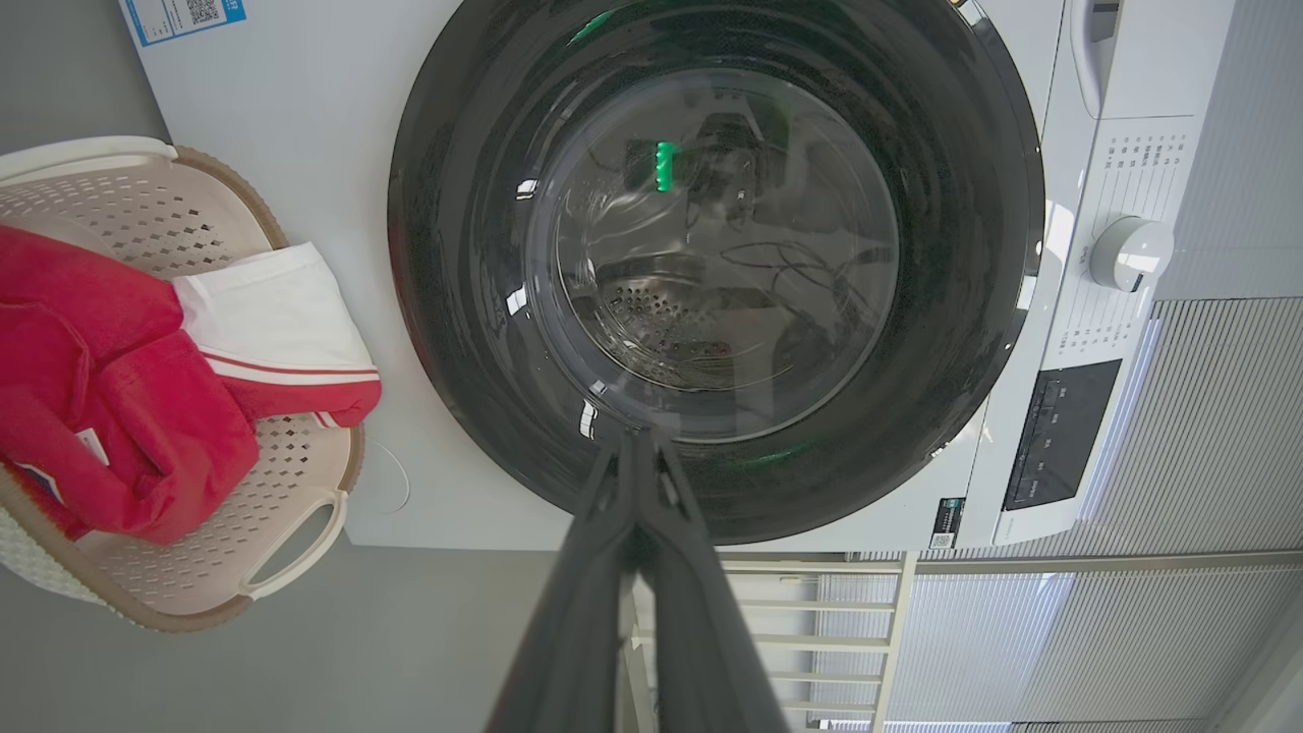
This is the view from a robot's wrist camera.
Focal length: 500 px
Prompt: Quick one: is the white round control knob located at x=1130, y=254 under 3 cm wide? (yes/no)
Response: no

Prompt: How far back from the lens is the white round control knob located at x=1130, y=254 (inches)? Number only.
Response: 12.6

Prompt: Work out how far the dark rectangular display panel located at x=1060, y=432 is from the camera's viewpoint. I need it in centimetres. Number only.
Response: 39.4

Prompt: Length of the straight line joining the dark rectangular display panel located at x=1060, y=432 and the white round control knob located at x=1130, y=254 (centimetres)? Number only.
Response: 15.0

